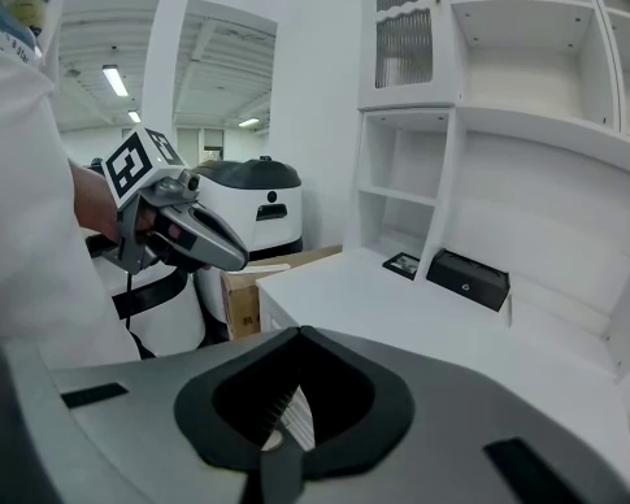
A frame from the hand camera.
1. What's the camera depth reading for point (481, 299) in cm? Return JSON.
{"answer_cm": 46.9}
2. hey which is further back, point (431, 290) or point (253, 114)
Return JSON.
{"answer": "point (253, 114)"}
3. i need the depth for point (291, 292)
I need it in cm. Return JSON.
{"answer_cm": 48.6}
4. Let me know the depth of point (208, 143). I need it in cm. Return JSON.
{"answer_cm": 422.9}
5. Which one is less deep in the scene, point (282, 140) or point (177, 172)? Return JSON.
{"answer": "point (177, 172)"}
